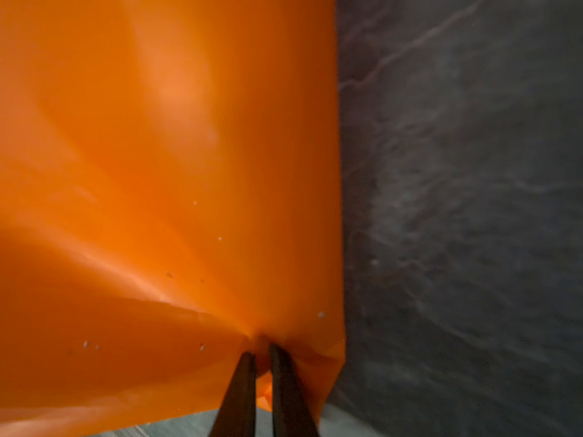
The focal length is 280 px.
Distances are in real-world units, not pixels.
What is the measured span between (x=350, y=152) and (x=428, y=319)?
0.125 ft

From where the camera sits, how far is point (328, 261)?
71 millimetres

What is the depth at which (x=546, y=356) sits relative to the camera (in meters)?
0.057

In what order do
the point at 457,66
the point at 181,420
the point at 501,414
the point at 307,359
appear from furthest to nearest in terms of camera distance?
the point at 181,420 > the point at 307,359 > the point at 501,414 > the point at 457,66

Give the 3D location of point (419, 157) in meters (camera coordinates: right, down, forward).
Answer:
(0.023, -0.010, 0.053)

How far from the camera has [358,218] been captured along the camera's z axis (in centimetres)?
6.3

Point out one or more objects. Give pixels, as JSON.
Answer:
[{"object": "paper", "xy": [97, 184]}]

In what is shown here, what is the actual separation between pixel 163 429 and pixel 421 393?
0.168m

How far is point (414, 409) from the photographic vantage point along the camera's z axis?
78mm

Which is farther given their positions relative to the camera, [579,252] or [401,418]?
[401,418]

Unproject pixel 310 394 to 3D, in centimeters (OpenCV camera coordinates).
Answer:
(0.5, 5.1, 9.0)

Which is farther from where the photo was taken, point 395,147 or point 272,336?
point 272,336

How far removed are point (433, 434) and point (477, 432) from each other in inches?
0.44

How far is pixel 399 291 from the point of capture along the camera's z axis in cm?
6.6

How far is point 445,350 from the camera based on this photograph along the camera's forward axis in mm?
67

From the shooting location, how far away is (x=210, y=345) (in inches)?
4.07

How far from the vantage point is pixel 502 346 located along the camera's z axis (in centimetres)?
6.0
